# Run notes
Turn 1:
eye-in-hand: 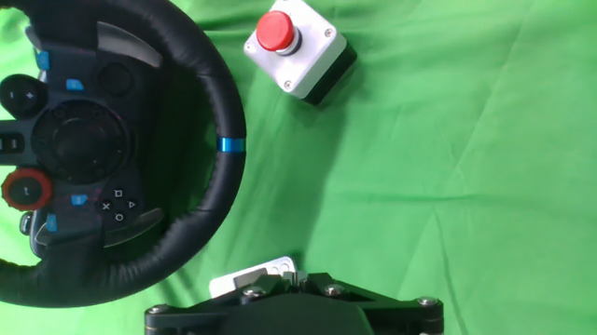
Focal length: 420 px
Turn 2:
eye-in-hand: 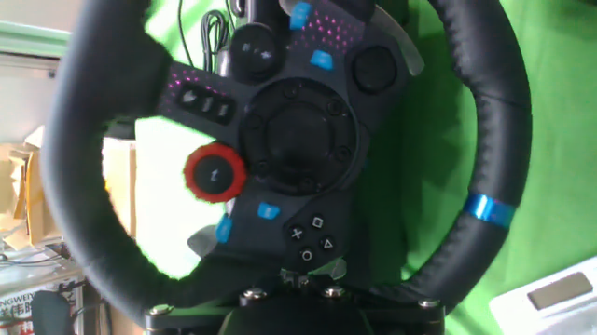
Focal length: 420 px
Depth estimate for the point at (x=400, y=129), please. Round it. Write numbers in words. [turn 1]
forty-one centimetres

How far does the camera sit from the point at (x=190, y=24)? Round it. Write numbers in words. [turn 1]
thirty-six centimetres

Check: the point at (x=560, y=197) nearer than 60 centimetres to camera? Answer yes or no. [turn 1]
yes

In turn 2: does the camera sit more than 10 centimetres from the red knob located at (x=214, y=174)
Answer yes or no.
yes

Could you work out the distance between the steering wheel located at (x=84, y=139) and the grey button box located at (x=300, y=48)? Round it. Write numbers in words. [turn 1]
twenty centimetres

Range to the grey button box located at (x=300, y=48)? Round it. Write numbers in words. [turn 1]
thirty-eight centimetres

